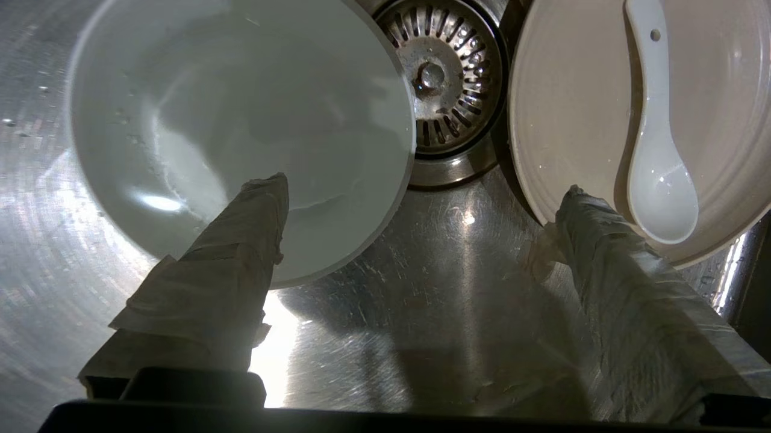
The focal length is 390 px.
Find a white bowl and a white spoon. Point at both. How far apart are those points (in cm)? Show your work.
White bowl: pixel (241, 120), depth ~ 16.7 cm
White spoon: pixel (660, 151), depth ~ 22.4 cm
Difference across the image ~ 22.2 cm
Depth difference = 22.4 - 16.7 = 5.7 cm
Distance = sqrt(difference across the image**2 + depth difference**2) = sqrt(22.2**2 + 5.7**2) = 22.9 cm
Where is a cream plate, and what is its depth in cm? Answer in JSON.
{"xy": [572, 120], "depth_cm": 21.5}
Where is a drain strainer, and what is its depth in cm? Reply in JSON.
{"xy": [443, 78], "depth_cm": 19.9}
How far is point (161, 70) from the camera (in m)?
0.150
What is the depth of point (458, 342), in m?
0.238
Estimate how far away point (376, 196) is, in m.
0.165
